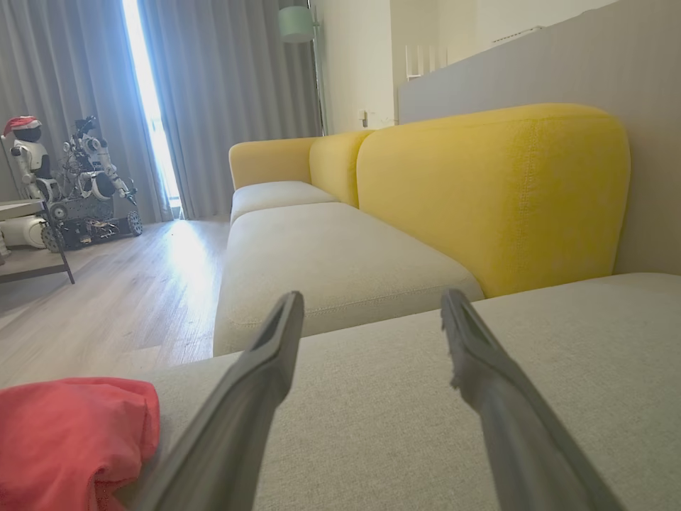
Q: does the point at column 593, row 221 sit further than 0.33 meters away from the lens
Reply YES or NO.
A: YES
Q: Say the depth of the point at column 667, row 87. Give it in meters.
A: 0.63 meters
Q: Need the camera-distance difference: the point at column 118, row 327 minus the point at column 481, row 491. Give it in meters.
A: 1.19 meters
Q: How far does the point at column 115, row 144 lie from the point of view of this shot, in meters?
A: 3.32 meters
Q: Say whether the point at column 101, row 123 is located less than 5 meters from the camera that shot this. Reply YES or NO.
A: YES
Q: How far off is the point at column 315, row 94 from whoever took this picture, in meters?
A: 3.63 meters
